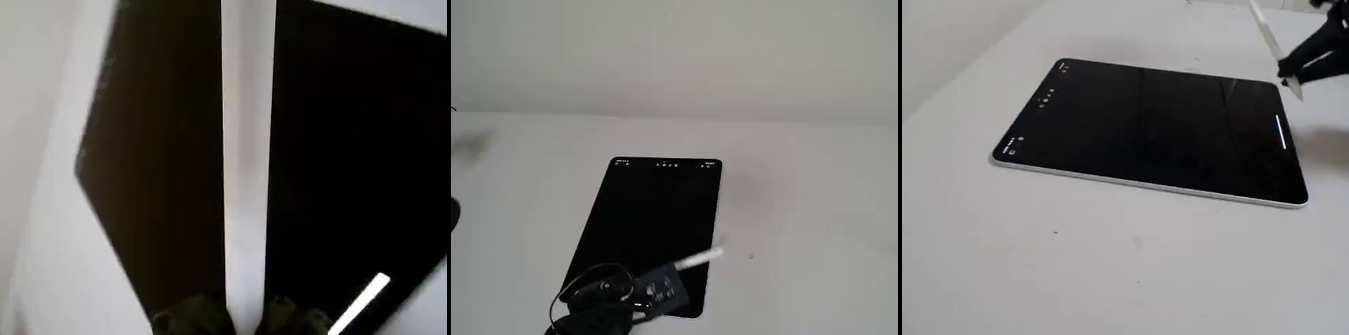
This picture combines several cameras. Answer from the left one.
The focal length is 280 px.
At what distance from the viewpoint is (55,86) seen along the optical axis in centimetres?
34.2

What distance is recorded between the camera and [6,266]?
16.81 inches

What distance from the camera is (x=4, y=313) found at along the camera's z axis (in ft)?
1.597

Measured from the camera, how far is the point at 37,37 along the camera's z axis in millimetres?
319

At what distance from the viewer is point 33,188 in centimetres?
38.7

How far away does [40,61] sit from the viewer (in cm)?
32.7

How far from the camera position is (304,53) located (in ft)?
0.415
